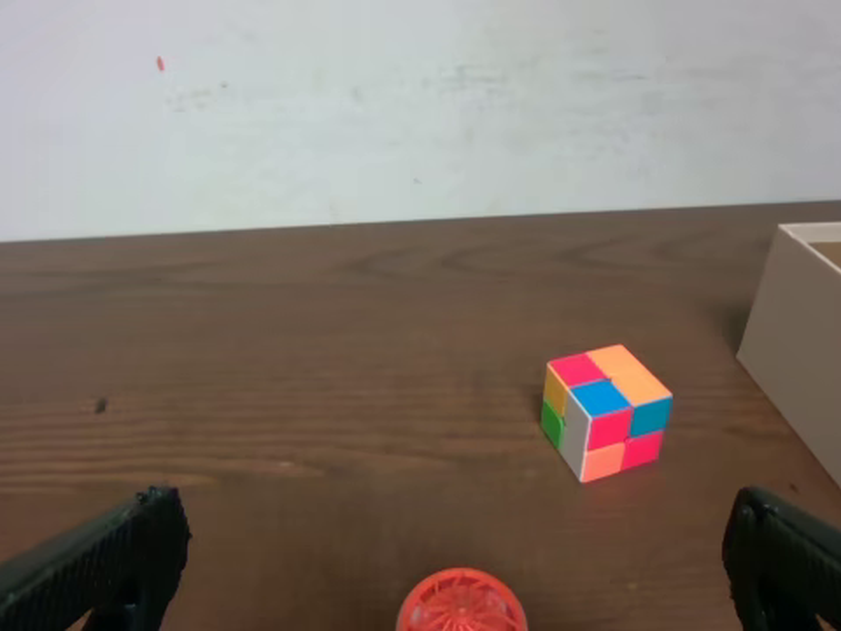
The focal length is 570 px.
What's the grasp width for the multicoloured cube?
I'd put it at 76 mm.
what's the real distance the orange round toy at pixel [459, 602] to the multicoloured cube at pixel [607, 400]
Best guess: 123 mm.
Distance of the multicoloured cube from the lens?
That's 293 mm.
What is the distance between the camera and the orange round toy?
Roughly 229 mm.
